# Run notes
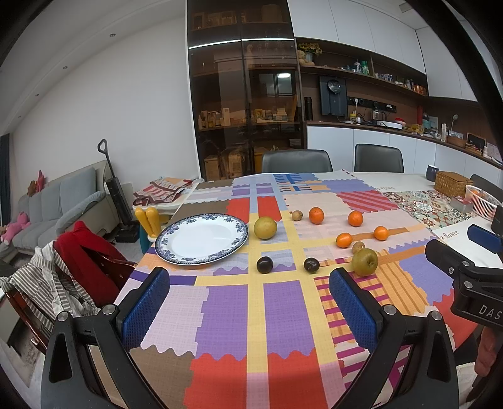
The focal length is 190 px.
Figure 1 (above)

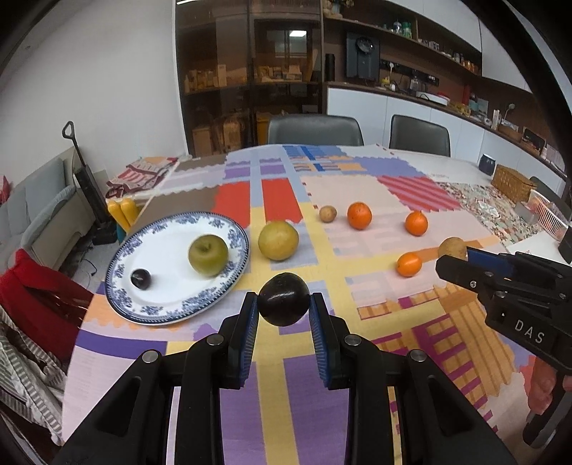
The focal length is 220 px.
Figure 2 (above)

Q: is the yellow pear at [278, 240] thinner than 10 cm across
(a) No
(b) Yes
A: (b)
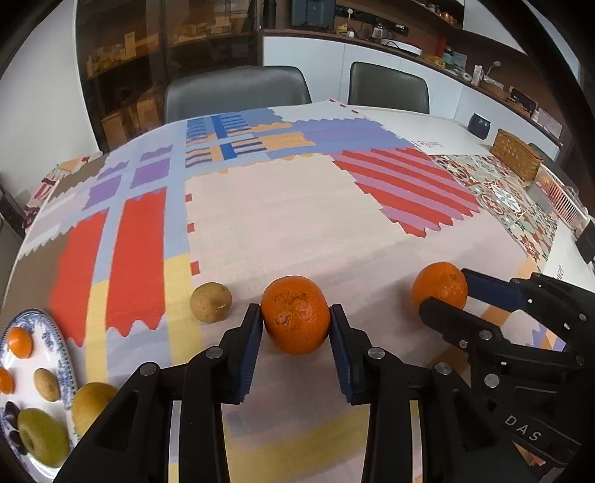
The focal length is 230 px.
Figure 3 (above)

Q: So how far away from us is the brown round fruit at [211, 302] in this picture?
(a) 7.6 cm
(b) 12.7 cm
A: (b)
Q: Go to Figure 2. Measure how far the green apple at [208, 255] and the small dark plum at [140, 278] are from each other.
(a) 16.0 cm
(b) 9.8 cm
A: (b)
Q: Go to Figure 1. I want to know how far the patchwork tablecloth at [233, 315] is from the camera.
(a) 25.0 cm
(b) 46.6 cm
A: (a)
